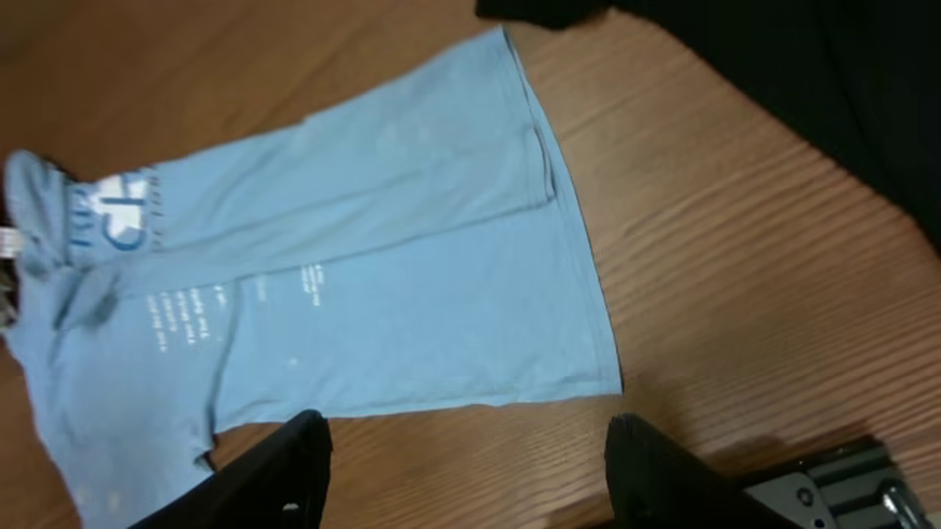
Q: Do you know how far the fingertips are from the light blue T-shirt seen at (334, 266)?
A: 37.8 centimetres
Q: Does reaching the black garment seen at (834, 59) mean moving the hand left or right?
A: right
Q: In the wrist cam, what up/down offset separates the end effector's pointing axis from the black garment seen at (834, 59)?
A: up: 6.3 centimetres
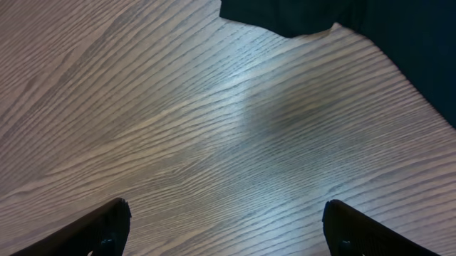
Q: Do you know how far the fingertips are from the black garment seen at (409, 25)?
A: 24.0 centimetres
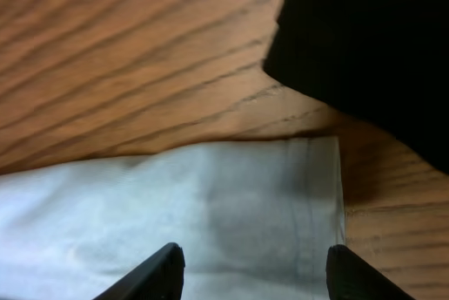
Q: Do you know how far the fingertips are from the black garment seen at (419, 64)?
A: 7.9 centimetres
